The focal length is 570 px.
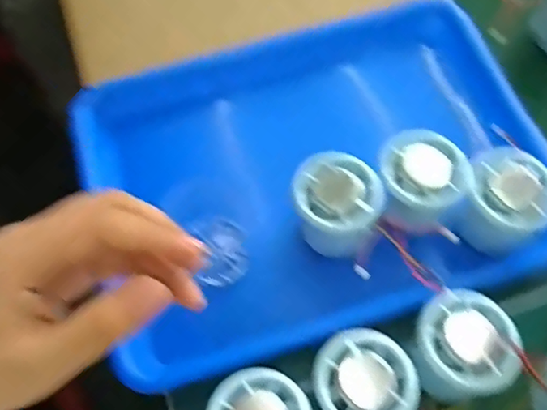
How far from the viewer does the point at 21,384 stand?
0.774 ft

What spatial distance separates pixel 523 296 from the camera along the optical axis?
15.71 inches

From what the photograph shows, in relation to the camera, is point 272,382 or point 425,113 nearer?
point 272,382

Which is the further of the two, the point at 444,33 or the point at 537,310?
the point at 444,33

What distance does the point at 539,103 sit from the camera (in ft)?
1.73

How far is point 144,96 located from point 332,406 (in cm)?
28.5

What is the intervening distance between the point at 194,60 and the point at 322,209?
0.18 meters

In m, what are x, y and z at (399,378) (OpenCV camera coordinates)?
(0.072, 0.100, 0.329)

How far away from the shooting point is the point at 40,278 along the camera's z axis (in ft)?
0.78

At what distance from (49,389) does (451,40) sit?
40.2 centimetres

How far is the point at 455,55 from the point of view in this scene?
0.48m

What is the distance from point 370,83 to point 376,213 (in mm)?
167

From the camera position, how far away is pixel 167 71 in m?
0.47

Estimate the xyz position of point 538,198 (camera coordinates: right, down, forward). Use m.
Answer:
(0.173, -0.004, 0.370)

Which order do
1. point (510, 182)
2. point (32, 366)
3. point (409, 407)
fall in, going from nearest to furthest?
point (32, 366), point (409, 407), point (510, 182)

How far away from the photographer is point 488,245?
0.39 meters

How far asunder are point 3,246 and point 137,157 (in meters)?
0.26

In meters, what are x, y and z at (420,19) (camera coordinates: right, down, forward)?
(0.125, -0.158, 0.484)

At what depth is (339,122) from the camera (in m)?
0.51

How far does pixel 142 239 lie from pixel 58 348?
0.05m

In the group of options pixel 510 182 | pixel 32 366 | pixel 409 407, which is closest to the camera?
pixel 32 366

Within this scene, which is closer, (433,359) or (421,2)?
(433,359)

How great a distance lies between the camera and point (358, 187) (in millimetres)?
378
